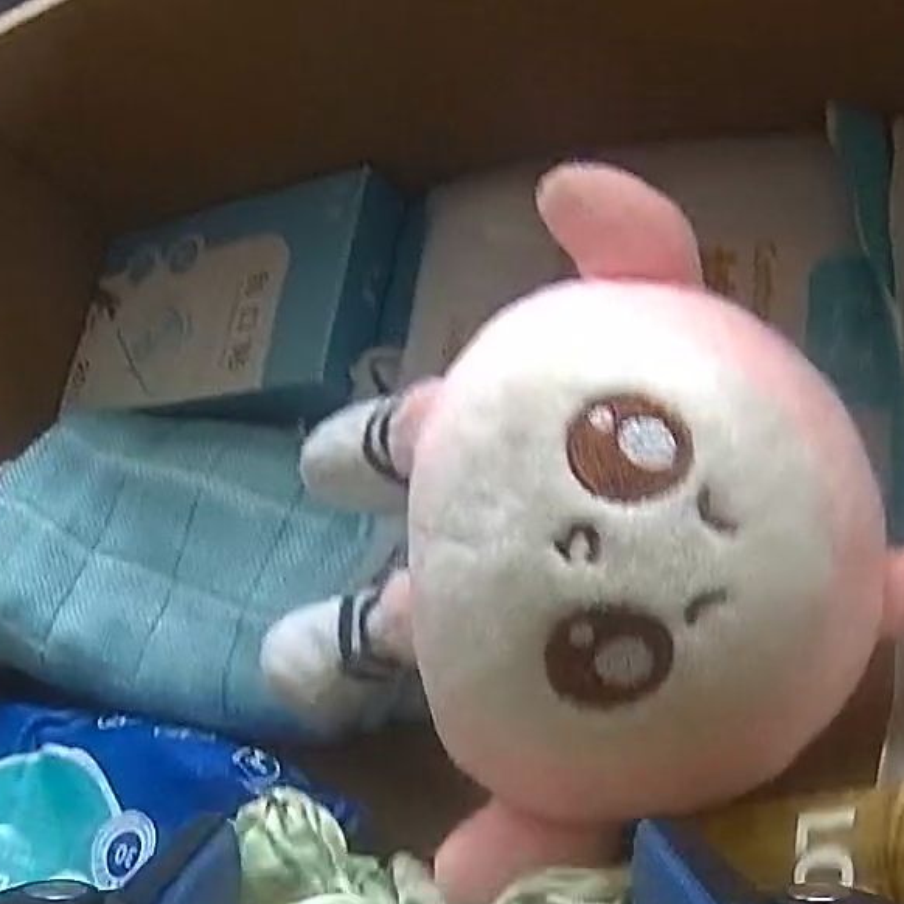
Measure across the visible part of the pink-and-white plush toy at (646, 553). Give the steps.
Real size ≈ 8.8 cm
Opposite edges: (455, 759), (817, 371)
Apparent size = √((817 - 455)² + (759 - 371)²) = 531 px
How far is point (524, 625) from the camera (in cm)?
18.2
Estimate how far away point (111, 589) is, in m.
0.290
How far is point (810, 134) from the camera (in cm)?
25.8
